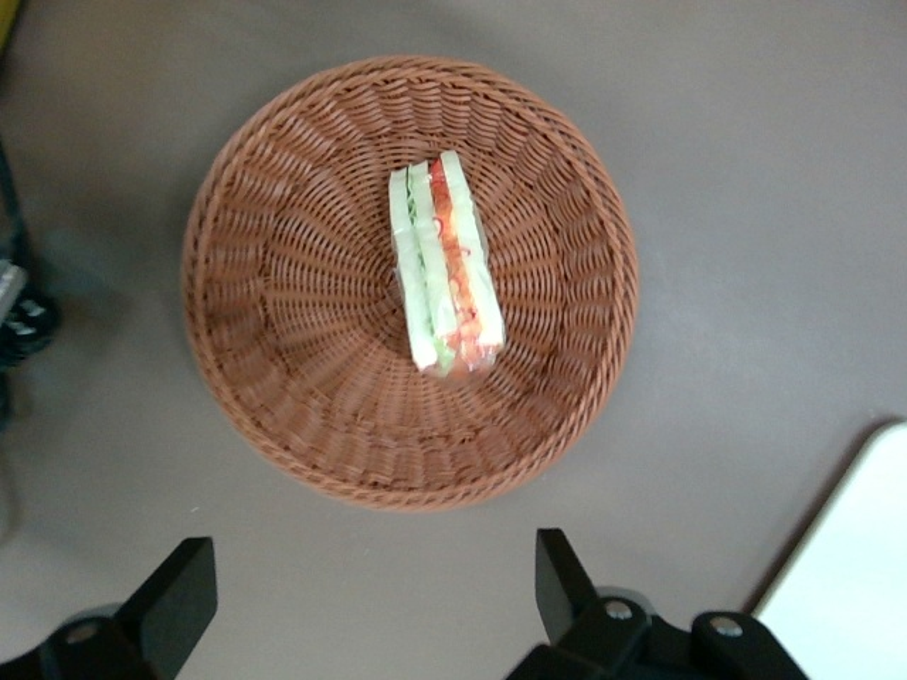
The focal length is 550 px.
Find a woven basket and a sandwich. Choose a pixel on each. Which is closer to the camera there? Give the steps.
Woven basket: at (284, 354), depth ≈ 40.0 cm
Sandwich: at (445, 262), depth ≈ 30.1 cm
Comparison: 30.1 < 40.0
Closer to the camera: sandwich
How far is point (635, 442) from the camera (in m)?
0.435
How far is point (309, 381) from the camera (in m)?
0.403
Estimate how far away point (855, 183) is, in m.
0.403
